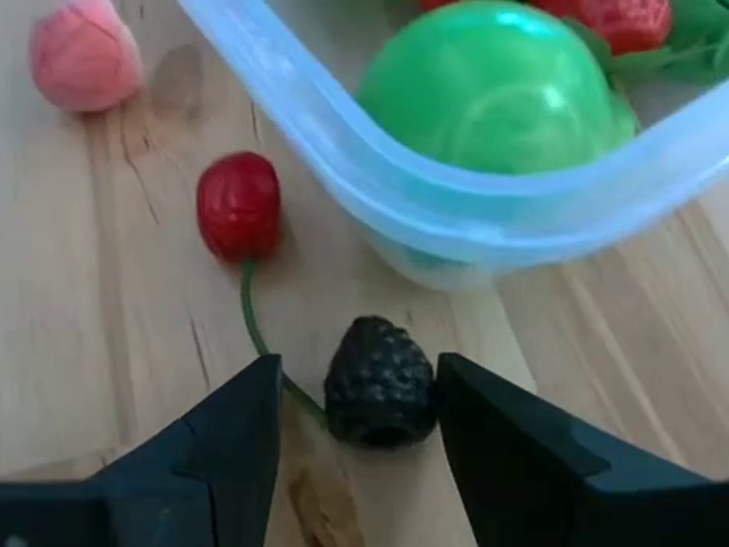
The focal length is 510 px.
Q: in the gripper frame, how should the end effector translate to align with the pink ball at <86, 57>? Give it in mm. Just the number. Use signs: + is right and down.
-70, -65
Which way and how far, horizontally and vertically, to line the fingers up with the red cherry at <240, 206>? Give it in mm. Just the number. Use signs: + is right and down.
-27, -32
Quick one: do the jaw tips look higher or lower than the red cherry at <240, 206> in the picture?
lower
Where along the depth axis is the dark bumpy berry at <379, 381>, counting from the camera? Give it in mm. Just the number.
102
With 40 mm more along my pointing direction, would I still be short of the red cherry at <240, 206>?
no
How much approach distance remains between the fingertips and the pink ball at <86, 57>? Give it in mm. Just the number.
50
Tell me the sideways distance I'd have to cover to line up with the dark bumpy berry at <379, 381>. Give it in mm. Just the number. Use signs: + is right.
3
